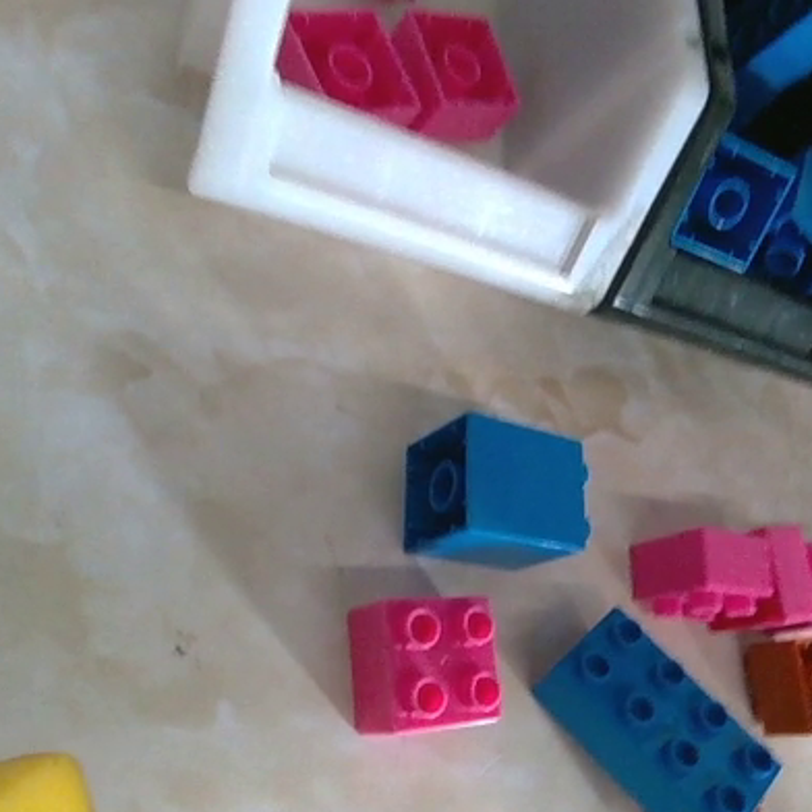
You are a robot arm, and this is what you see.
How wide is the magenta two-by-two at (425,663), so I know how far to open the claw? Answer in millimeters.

36 mm

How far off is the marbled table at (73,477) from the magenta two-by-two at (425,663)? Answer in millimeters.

90 mm

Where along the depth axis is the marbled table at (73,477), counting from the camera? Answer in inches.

7 in

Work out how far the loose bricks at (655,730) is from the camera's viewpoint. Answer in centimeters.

22 cm

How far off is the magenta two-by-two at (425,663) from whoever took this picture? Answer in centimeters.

20 cm

